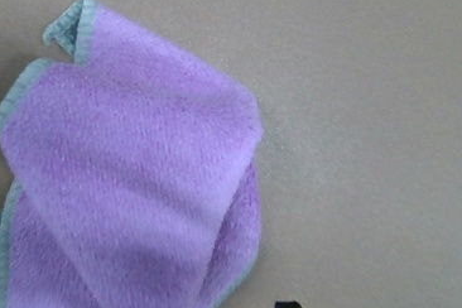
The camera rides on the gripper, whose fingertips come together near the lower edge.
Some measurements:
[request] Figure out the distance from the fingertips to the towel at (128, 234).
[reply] About 0.025 meters
